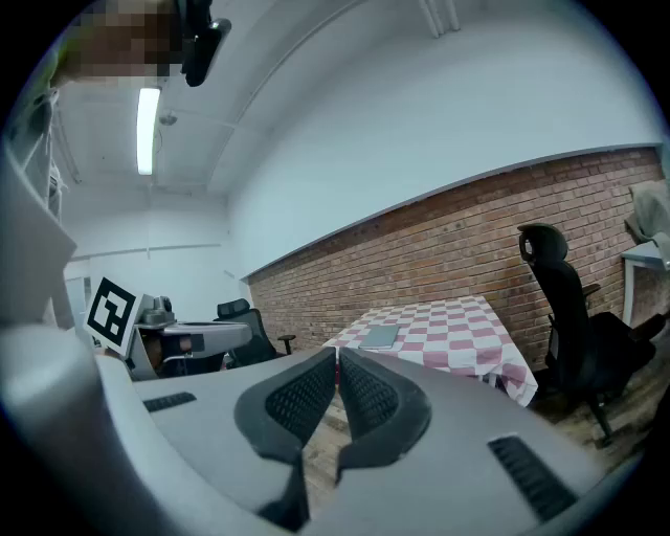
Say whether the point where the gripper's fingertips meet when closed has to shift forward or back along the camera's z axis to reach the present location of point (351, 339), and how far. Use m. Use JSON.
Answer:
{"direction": "forward", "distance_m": 0.654}

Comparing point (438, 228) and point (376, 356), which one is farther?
point (438, 228)

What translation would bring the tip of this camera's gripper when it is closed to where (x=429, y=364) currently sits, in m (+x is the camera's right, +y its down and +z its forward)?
(0.331, 0.285, 0.350)

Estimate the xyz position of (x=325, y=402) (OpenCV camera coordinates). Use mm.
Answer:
(-8, 87, 84)

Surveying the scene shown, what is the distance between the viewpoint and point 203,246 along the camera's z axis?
7.430ft

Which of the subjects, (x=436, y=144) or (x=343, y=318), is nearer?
(x=436, y=144)

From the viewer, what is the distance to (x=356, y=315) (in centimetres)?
135.4

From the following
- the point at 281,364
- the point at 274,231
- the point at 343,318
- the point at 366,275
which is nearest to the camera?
the point at 281,364

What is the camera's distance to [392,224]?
108.8 cm

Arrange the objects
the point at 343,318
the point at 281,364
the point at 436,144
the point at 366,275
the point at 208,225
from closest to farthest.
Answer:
the point at 281,364 → the point at 436,144 → the point at 366,275 → the point at 343,318 → the point at 208,225

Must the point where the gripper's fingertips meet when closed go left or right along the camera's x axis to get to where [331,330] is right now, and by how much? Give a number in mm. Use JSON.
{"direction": "left", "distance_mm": 51}

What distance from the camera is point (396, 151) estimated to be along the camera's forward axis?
86.5 centimetres

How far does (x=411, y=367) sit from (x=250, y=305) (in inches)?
120.70

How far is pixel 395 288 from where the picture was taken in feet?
3.695

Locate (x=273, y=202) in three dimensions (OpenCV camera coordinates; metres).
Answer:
(-0.734, -0.764, 1.689)

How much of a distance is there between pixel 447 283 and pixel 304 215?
4.216 feet

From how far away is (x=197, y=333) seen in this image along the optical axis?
0.436 feet

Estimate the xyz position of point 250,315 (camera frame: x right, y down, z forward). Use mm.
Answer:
(-948, 521, 1577)

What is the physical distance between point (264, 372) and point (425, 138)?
48.79 inches

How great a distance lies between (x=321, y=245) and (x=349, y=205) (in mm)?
506

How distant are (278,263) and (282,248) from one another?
0.365m

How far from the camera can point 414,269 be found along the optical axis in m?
1.031

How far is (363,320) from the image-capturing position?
100.3 cm

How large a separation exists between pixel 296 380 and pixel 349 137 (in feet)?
4.805

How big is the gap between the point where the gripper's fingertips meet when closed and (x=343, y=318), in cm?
140.1

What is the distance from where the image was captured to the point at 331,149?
1148mm

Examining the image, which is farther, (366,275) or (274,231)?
(274,231)
